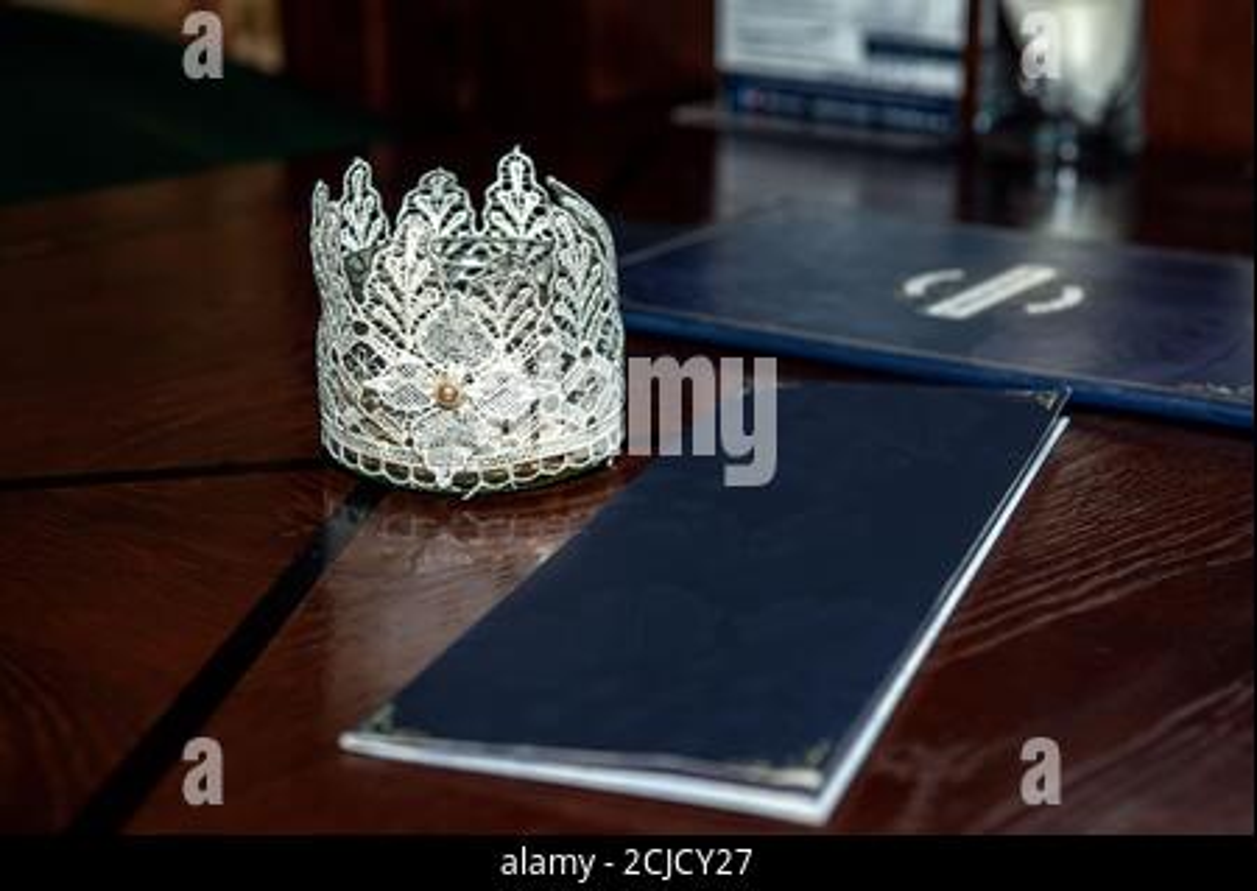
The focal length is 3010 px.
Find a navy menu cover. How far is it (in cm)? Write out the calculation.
Pixel: (738, 610)
Endpoints: (353, 749), (1062, 425)
Span in the image = √((1062 - 353)² + (749 - 425)²) = 780 px
Actual span ≈ 18.4 cm
Distance = focal length · actual span / span in the image = 3010 · 18.4 / 780 = 71.0 cm
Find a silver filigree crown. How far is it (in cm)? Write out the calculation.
Pixel: (467, 330)
Endpoints: (353, 163), (565, 473)
Span in the image = √((565 - 353)² + (473 - 163)²) = 376 px
Actual span ≈ 9.8 cm
Distance = focal length · actual span / span in the image = 3010 · 9.8 / 376 = 78.5 cm
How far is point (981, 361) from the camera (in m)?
0.914
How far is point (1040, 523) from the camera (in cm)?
77.9
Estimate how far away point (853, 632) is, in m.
0.698
